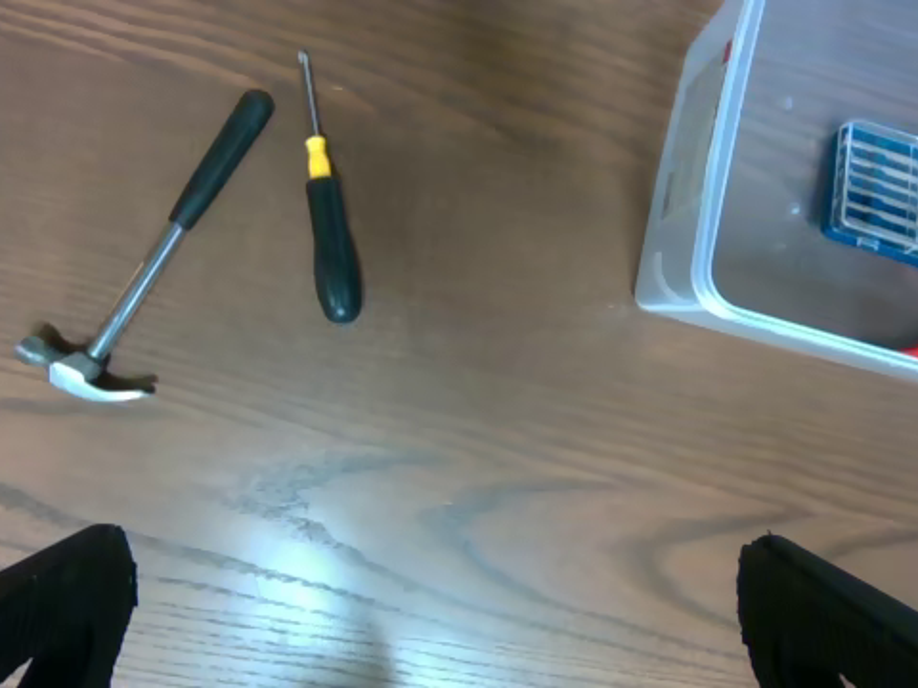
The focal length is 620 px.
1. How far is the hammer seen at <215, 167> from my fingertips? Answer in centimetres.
28.9 centimetres
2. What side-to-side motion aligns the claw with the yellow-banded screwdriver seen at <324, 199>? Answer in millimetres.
Left: 60 millimetres
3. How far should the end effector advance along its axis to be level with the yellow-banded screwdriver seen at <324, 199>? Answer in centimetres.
25.4 centimetres
